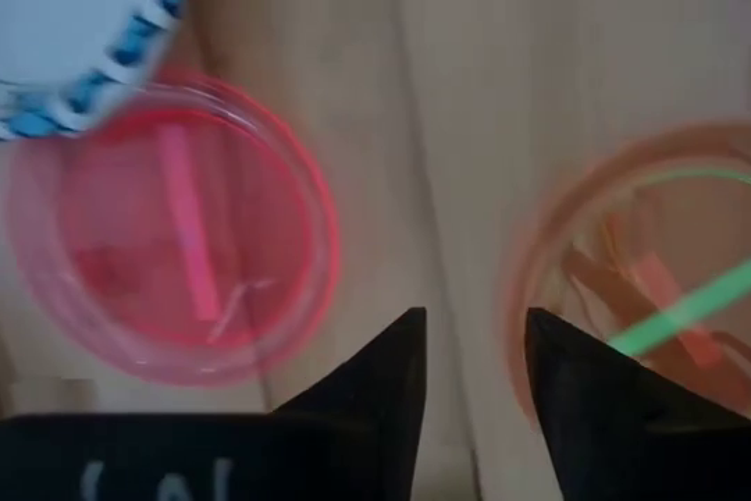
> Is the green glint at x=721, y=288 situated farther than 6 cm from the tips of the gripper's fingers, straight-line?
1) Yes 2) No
1) Yes
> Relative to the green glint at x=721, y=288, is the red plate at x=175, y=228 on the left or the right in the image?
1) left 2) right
1) left
